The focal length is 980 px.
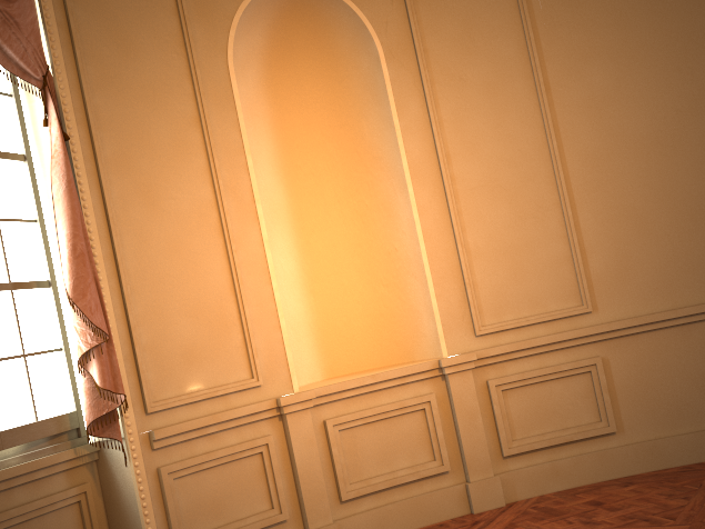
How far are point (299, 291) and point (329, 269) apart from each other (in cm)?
25

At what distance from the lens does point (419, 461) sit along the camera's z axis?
5526 millimetres

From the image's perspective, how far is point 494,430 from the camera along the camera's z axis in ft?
18.6

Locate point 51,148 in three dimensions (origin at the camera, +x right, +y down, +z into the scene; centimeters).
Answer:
(-141, -54, 458)

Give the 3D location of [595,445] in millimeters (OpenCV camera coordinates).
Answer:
(1412, 1049, 5745)

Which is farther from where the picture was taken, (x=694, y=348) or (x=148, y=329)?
(x=694, y=348)

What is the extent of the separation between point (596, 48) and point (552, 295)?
1.47 meters

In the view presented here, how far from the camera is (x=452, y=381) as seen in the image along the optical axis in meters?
5.59

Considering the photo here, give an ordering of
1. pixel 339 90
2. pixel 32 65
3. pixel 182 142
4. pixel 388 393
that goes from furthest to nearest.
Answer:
pixel 339 90 > pixel 388 393 > pixel 182 142 > pixel 32 65

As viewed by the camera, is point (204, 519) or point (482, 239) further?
point (482, 239)

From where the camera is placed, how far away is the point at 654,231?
19.0ft

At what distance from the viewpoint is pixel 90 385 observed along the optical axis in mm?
4529

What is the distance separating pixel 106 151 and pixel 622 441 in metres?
3.33

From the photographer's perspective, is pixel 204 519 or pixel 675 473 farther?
pixel 675 473

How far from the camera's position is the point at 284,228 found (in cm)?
584

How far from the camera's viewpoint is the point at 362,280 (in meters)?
5.95

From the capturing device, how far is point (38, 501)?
14.3ft

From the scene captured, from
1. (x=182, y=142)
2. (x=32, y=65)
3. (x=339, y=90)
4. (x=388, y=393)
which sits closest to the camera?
(x=32, y=65)

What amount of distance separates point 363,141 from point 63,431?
2.49 meters

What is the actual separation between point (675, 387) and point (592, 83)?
6.01ft

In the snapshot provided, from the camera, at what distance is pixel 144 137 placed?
497 centimetres

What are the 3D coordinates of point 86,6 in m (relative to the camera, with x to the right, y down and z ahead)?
(-1.32, -1.28, 4.87)

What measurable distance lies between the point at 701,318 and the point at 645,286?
36 centimetres
